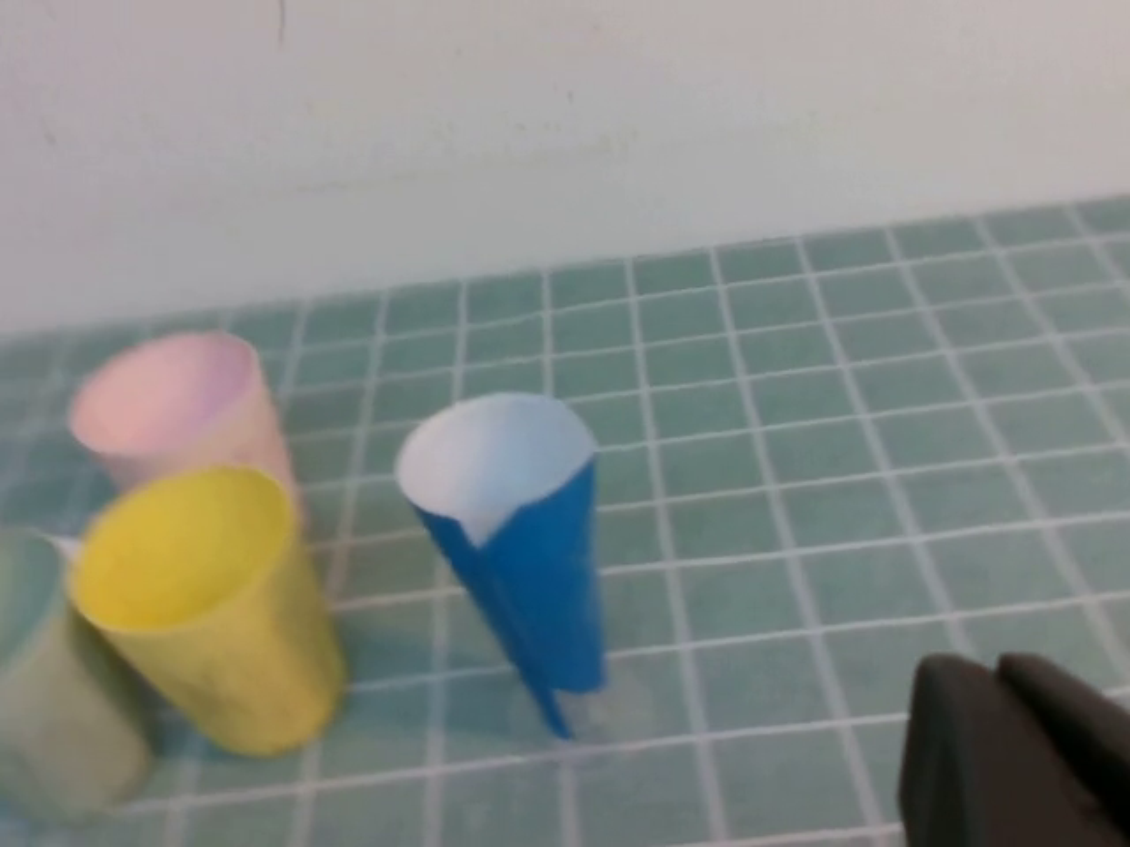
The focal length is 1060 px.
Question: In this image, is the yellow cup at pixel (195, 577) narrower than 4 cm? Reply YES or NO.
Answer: NO

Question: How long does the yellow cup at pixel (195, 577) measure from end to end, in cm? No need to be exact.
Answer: ~10 cm

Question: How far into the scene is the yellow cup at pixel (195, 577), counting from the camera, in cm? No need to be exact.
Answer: ~37 cm

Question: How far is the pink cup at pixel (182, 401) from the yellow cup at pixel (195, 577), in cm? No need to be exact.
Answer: ~10 cm

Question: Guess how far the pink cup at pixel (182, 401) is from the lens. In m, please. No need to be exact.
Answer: ~0.44 m

